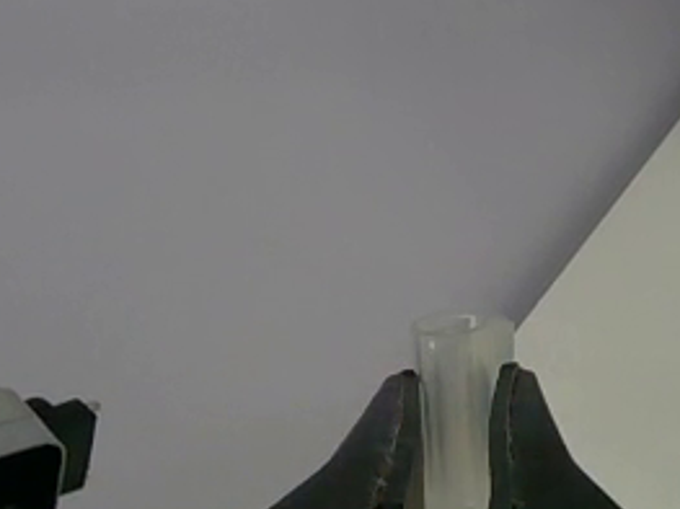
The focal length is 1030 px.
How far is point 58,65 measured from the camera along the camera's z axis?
2.076 feet

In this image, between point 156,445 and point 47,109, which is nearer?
point 47,109

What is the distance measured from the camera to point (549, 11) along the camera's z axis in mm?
723

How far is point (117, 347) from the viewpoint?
0.674 metres

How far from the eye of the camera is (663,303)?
0.625 m

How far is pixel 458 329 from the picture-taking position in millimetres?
150

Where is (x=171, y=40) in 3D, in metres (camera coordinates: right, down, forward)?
(-0.101, -0.131, 0.650)

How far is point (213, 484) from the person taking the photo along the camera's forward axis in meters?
0.710

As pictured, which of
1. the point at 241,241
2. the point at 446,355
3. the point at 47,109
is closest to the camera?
the point at 446,355

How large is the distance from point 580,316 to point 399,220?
142mm

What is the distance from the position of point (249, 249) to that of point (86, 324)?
110 mm

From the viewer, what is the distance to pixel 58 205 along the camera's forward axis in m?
0.647

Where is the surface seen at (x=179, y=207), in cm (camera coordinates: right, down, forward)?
(-9.9, -2.9, 66.9)

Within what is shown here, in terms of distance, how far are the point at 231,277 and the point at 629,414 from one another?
272 mm

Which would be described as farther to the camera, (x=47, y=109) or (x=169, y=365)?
(x=169, y=365)

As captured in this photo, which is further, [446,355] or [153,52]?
[153,52]

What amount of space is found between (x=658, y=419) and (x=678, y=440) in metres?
0.025

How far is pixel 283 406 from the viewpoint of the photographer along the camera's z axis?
715 mm

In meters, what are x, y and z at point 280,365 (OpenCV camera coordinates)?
(-0.039, 0.076, 0.710)

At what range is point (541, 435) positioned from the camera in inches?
4.48

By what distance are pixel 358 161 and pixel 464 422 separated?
55.8 centimetres

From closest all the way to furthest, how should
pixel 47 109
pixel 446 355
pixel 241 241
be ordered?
1. pixel 446 355
2. pixel 47 109
3. pixel 241 241

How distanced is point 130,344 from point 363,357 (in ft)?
0.516
